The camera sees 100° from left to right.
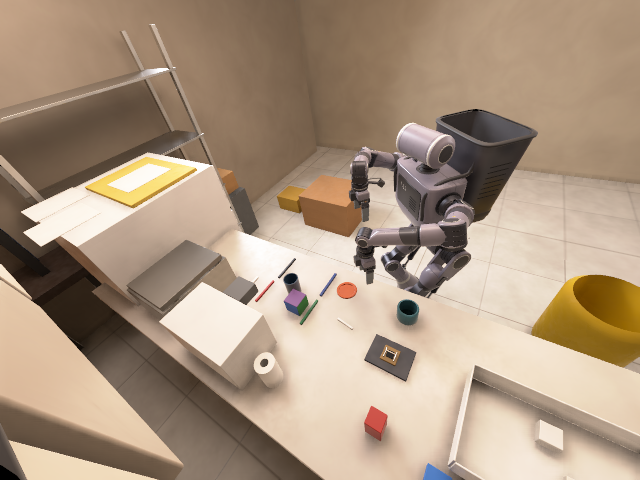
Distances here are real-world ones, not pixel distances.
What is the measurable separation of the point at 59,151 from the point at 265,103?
6.761ft

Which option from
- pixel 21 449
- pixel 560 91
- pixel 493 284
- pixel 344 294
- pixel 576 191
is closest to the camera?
pixel 21 449

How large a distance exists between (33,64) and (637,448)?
310.8cm

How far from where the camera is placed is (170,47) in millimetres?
2195

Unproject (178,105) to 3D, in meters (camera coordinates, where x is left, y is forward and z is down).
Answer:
(1.255, 2.368, -1.193)

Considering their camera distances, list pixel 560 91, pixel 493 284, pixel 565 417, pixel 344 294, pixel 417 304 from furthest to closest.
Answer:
1. pixel 560 91
2. pixel 493 284
3. pixel 344 294
4. pixel 417 304
5. pixel 565 417

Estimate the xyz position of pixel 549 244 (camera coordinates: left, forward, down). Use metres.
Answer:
(-1.967, 2.287, 0.039)

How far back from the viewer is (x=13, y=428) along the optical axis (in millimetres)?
95

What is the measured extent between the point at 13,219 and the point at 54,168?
401mm

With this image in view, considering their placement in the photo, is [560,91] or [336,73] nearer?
[560,91]

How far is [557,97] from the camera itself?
261.1 centimetres

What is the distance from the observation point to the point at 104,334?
2.24 metres

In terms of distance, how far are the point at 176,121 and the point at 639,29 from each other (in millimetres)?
3882

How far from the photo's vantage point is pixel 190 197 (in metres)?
1.36

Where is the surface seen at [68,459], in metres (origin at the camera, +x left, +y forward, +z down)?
(0.082, 0.087, 0.071)

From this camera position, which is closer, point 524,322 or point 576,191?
point 524,322

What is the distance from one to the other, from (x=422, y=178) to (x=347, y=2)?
3048mm

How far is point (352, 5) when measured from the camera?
3018 millimetres

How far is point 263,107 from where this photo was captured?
318.8cm

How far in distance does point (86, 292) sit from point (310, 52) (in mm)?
3723

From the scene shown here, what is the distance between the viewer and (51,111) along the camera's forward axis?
1.72m

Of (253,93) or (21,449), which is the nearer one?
(21,449)

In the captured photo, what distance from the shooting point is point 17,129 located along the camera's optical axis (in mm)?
1621
